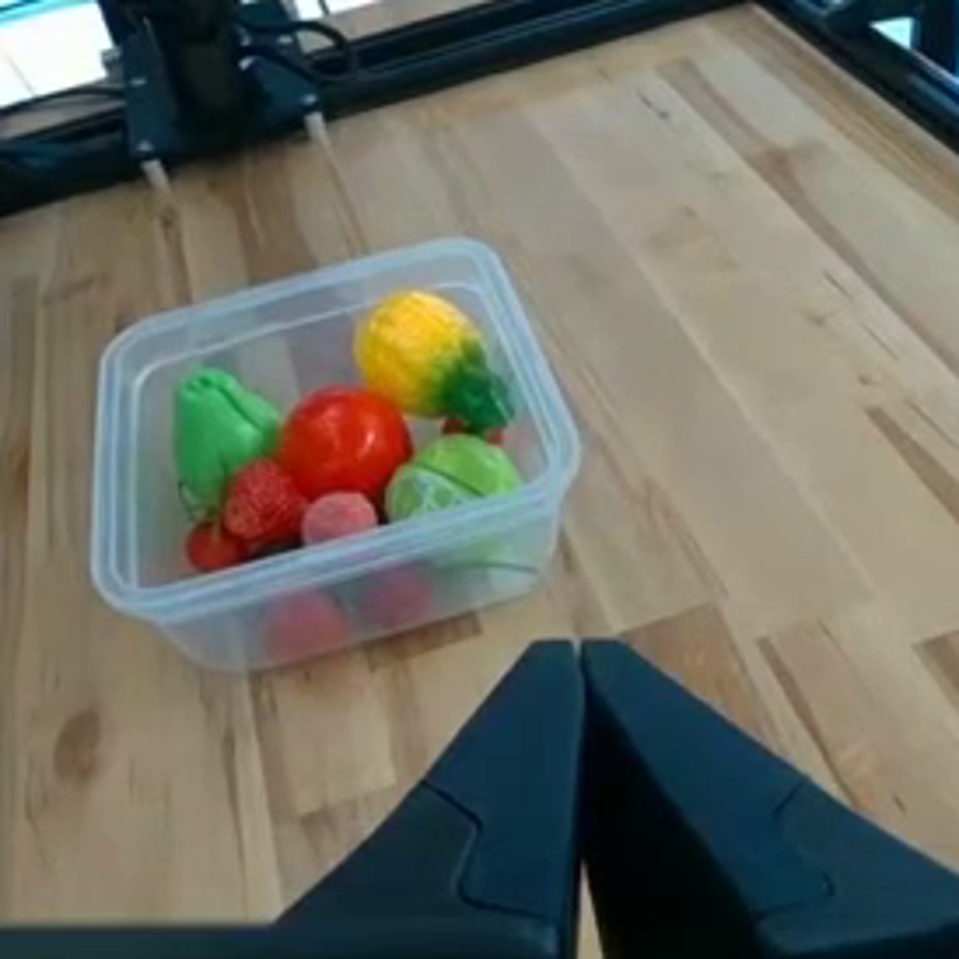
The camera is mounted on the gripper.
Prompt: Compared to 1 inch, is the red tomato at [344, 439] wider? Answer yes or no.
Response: Yes.

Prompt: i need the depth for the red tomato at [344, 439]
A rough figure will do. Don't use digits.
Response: Seventeen inches.

